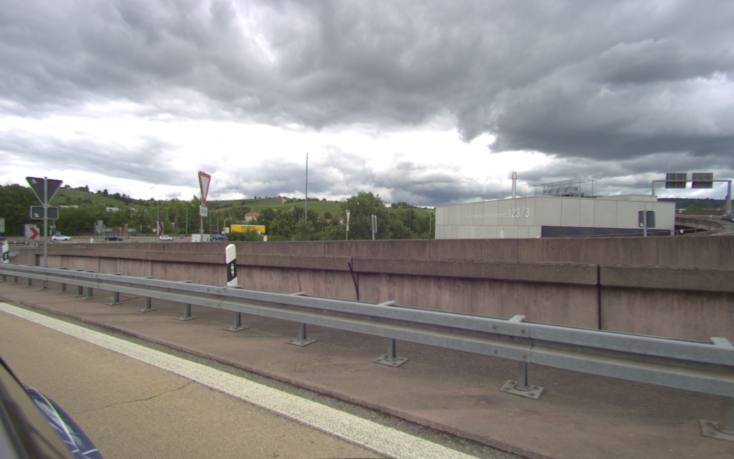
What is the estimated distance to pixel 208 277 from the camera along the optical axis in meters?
7.59

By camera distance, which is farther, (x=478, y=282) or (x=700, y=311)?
(x=478, y=282)

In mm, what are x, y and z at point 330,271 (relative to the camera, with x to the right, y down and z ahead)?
(-467, 626, 5748)

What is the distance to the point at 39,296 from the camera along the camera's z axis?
9127 millimetres

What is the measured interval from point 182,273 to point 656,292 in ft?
26.2

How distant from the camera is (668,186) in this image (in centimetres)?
7066

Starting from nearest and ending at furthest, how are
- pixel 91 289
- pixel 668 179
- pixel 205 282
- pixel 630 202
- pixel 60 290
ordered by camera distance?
pixel 205 282
pixel 91 289
pixel 60 290
pixel 630 202
pixel 668 179

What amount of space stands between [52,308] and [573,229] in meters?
56.8

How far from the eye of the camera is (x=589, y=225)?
52594 mm

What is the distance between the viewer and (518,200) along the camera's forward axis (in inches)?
2170

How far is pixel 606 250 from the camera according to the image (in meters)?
10.1

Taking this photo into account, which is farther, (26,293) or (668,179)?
(668,179)

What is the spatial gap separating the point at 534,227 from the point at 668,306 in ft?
172

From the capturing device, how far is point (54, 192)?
10579 mm

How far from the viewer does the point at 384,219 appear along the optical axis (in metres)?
78.3

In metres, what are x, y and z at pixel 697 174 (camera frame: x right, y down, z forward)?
(60.91, -9.46, 69.19)

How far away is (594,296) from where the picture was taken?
378 cm

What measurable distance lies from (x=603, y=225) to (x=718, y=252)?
49.3m

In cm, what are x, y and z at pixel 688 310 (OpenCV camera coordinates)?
(284, 69, 331)

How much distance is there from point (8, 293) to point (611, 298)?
13.1 m

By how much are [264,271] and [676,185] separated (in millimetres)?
87375

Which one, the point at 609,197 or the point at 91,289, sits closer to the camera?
the point at 91,289

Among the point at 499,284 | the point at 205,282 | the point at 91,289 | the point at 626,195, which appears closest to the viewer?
the point at 499,284
